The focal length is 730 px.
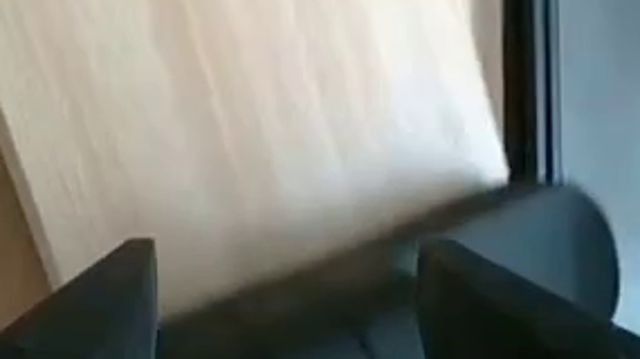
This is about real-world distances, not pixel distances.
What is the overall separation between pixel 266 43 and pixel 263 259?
7.6 centimetres

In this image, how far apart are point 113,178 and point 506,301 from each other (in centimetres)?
15.7

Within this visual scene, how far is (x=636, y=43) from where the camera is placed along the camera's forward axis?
2.242 m

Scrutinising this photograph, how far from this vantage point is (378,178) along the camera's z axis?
292mm

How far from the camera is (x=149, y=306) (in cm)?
9.4

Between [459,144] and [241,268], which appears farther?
[459,144]

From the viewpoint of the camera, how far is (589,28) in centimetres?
209.6

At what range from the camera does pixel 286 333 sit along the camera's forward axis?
18.8 cm

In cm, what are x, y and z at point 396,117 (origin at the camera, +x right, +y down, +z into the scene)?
(3.0, -2.5, 29.8)

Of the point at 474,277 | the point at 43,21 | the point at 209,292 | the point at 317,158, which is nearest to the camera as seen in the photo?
the point at 474,277

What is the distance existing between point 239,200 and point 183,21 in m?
0.064

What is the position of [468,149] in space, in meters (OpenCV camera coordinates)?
(0.063, -0.014, 0.328)

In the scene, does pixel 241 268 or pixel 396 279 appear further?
pixel 241 268

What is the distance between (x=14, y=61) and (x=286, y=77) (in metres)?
0.100

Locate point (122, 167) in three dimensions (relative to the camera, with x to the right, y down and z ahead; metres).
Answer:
(-0.061, -0.004, 0.220)

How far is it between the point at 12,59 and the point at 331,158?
125 mm

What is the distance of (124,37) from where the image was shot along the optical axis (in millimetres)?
218

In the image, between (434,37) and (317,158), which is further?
(434,37)

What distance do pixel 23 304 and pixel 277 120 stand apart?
109mm

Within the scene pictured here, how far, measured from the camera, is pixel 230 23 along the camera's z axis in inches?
9.60

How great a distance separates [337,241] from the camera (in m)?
0.280

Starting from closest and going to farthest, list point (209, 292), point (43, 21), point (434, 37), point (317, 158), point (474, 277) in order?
point (474, 277) < point (43, 21) < point (209, 292) < point (317, 158) < point (434, 37)

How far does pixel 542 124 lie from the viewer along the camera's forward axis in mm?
385
